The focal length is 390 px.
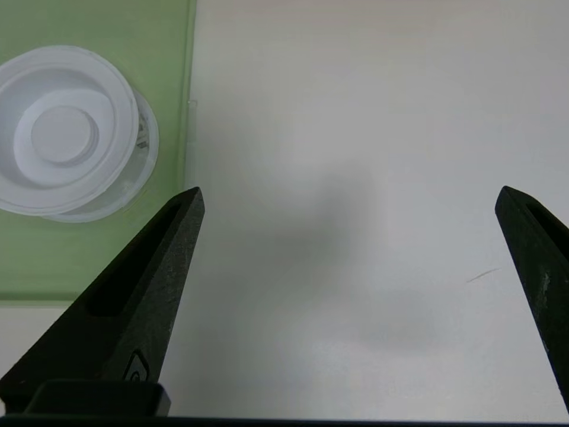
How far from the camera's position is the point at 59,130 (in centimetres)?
25.0

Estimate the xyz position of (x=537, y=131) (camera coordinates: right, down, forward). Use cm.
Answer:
(18.0, -5.8, 25.9)

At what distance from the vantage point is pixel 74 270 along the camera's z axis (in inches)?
10.06

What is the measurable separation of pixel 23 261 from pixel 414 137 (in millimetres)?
271

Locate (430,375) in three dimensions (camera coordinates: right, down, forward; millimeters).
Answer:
(91, 101, 233)

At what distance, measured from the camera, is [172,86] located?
0.277 metres

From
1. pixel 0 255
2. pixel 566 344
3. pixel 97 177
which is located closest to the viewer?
pixel 566 344

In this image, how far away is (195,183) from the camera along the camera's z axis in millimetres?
264

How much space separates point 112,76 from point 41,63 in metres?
0.046

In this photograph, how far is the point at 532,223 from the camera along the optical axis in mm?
92

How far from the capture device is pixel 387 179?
258 mm

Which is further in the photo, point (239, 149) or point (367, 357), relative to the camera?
point (239, 149)

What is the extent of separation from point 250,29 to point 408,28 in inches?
4.59

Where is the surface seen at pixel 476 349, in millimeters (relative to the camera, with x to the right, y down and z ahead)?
(122, 86, 234)

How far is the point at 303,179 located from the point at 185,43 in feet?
0.432

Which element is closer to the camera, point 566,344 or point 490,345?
point 566,344

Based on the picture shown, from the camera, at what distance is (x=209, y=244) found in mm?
256

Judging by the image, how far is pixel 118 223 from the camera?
26.0 cm

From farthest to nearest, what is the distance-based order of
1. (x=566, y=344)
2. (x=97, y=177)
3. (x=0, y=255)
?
1. (x=0, y=255)
2. (x=97, y=177)
3. (x=566, y=344)

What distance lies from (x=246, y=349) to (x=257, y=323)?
17mm

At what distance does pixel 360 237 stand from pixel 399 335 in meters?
0.067

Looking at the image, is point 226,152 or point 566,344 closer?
point 566,344

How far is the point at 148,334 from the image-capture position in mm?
82
